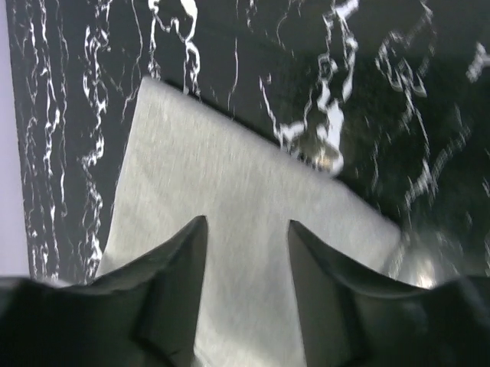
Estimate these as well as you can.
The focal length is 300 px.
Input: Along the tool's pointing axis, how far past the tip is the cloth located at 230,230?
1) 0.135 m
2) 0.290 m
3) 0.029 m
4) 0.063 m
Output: 4
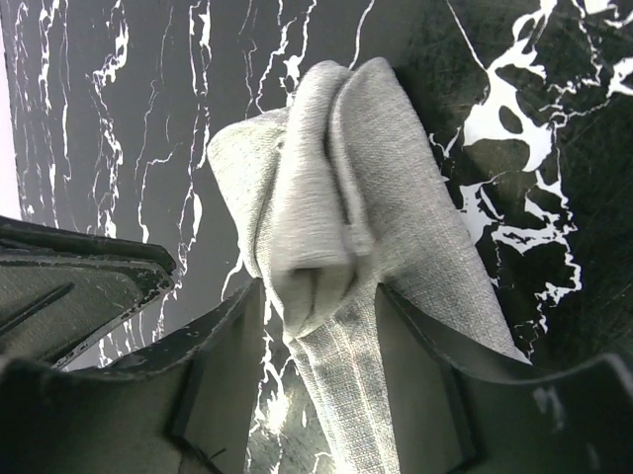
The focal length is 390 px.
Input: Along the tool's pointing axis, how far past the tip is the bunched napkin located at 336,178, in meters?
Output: 0.013 m
